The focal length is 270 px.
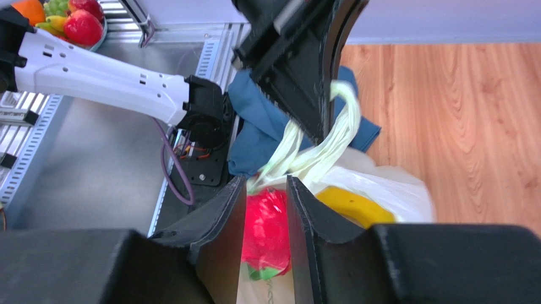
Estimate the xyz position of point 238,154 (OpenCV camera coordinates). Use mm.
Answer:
(-52, 6, 492)

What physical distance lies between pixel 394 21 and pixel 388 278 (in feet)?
2.241

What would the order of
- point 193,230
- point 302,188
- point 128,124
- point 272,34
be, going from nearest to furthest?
1. point 193,230
2. point 302,188
3. point 272,34
4. point 128,124

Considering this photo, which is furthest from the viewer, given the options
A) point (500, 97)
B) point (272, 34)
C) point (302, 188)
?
point (500, 97)

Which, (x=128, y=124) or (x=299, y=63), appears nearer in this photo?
(x=299, y=63)

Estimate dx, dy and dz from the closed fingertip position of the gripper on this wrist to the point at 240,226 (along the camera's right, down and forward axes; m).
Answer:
(-0.010, 0.014, -0.037)

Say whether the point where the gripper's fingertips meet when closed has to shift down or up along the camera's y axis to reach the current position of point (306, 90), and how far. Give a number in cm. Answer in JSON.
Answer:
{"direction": "up", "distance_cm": 6.7}

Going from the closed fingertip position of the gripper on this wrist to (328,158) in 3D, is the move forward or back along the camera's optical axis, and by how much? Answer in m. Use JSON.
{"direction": "forward", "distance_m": 0.087}

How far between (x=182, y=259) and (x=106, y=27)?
0.869 metres

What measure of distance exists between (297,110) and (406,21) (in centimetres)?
50.1

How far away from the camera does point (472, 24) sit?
1.811ft

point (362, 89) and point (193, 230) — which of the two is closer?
point (193, 230)

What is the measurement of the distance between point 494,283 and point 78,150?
728 mm

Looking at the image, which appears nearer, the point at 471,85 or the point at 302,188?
the point at 302,188

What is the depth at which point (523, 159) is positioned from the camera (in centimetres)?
44.3

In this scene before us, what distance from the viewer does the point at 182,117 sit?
1.350 feet

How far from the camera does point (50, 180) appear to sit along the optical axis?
58.4 centimetres

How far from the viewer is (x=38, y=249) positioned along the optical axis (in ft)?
0.108

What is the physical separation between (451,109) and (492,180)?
14.2 cm

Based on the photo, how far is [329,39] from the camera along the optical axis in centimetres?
19.6

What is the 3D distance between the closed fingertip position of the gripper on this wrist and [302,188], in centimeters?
3.5

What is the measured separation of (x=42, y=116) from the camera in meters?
0.664

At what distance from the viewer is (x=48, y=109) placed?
2.202 feet

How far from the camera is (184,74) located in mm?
635

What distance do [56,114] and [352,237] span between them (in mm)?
804

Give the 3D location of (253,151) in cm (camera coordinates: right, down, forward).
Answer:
(-2.4, 0.0, 48.8)

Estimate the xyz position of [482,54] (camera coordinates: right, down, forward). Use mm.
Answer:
(424, -191, 531)
